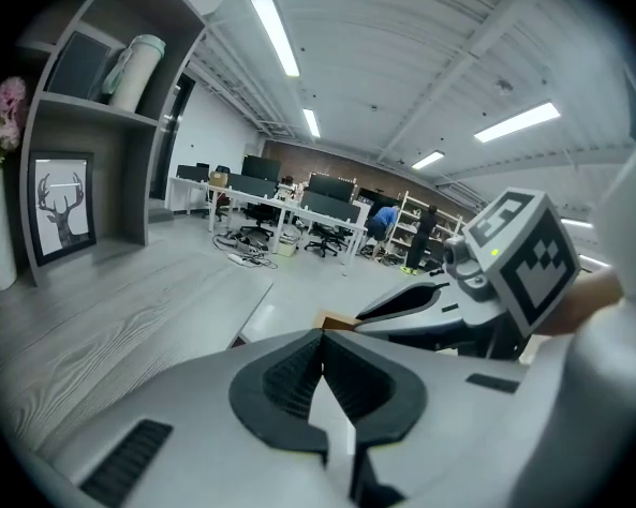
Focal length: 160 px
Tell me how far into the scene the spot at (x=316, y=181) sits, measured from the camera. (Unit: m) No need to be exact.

It's roughly 2.11 m from the lens.

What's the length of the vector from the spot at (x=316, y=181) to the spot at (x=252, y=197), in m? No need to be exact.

Estimated: 0.94 m.

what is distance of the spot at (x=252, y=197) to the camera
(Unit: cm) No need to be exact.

It's 215 cm away.

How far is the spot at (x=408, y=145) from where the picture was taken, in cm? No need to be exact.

Around 299 cm.

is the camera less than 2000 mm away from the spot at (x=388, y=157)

No

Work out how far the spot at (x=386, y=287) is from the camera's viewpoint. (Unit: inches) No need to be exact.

The depth is 94 in.

